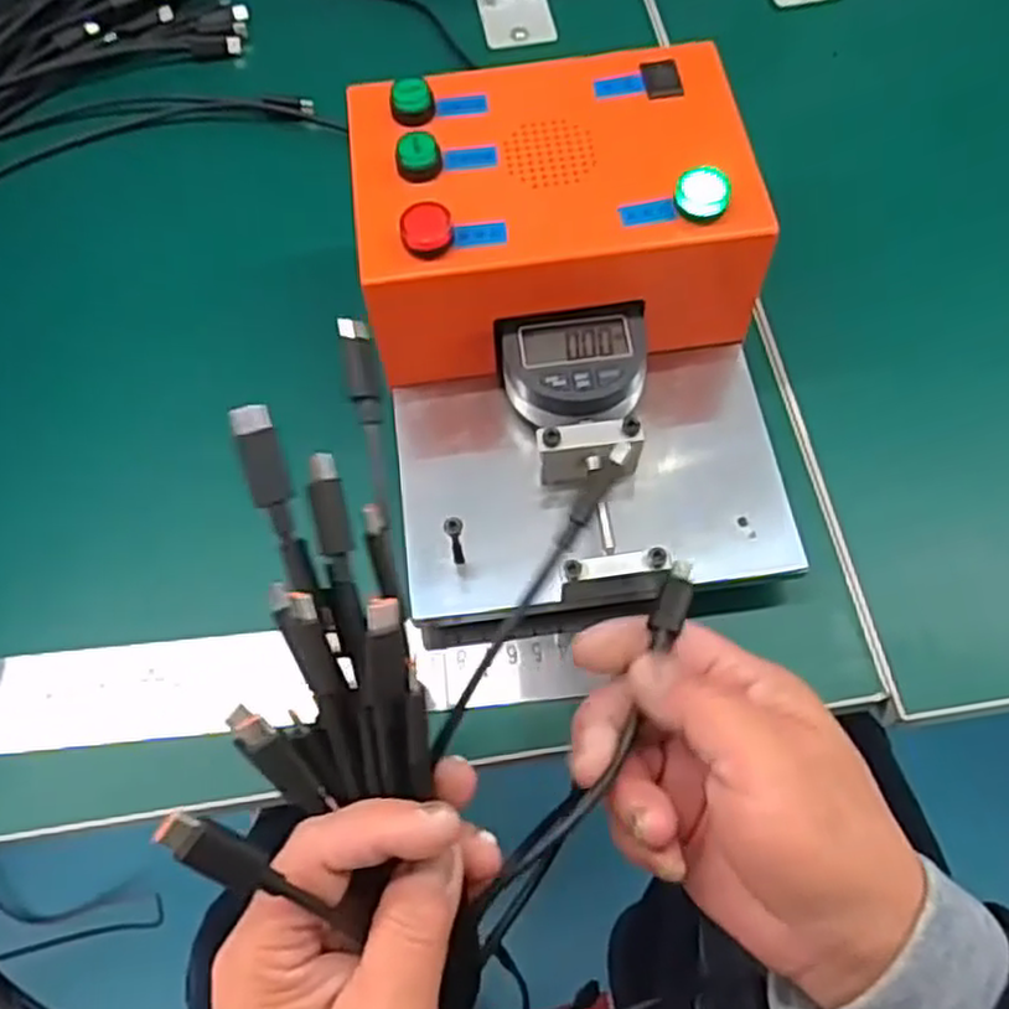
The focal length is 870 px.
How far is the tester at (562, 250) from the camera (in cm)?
33.7
